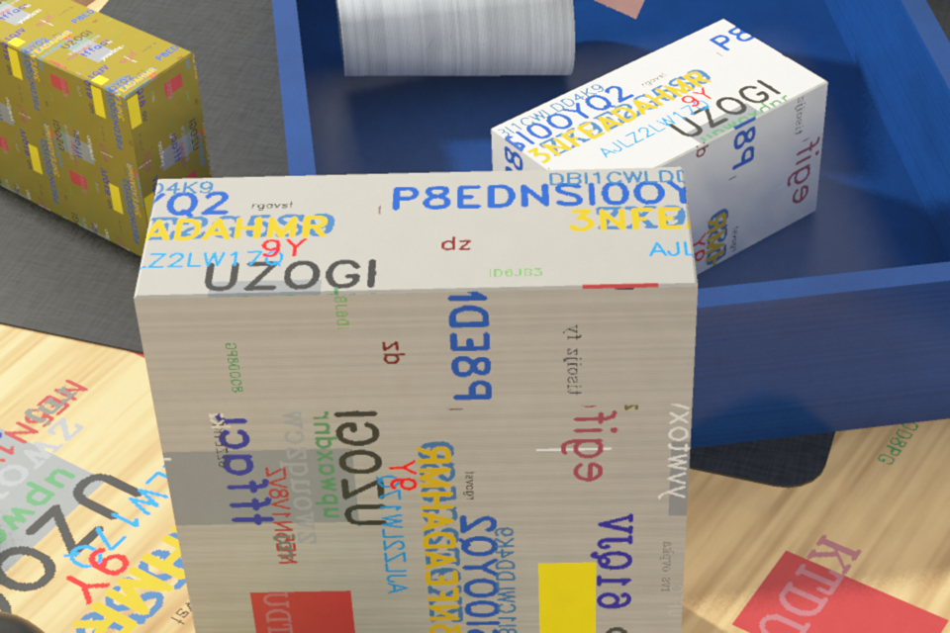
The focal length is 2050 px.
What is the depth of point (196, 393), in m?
0.631
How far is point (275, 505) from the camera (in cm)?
66.3
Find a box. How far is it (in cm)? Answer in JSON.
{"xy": [426, 398], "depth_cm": 63.2}
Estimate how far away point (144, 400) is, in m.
0.872
